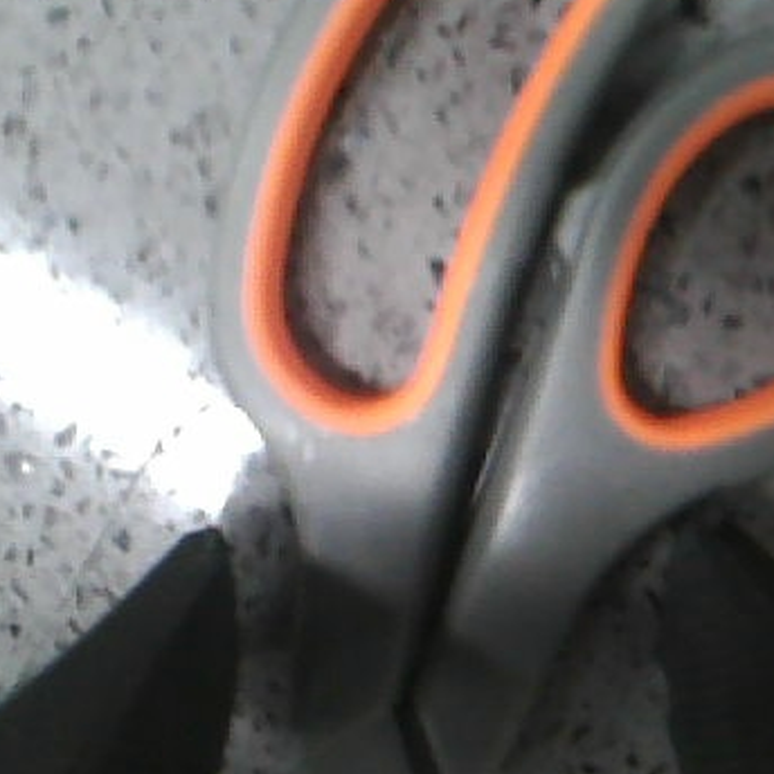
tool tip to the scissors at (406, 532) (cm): 1.0
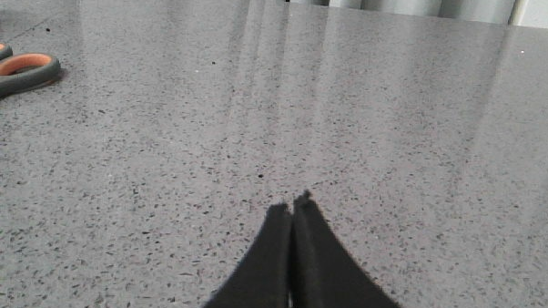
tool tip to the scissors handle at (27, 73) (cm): 29.0
